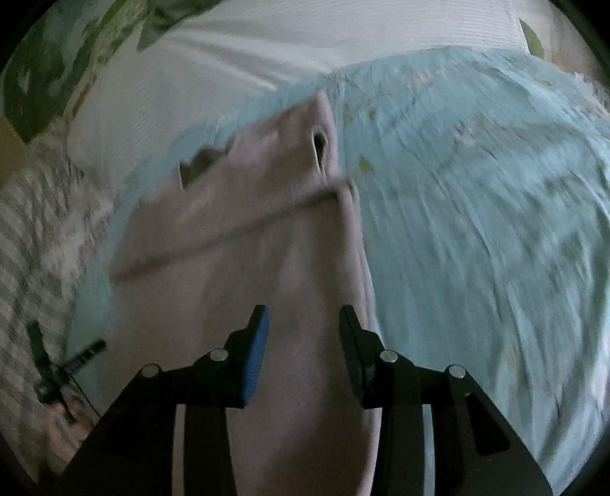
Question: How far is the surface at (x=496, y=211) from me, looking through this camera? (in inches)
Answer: Depth: 4.7in.

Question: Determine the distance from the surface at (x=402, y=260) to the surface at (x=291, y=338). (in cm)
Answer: Roughly 9.2cm.

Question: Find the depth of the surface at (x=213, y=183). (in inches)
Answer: About 12.9in.

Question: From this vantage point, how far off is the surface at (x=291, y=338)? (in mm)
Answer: Estimated at 158mm.

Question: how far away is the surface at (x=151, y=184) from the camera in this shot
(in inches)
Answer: 18.2in from the camera.

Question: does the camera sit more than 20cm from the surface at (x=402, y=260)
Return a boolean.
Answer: False

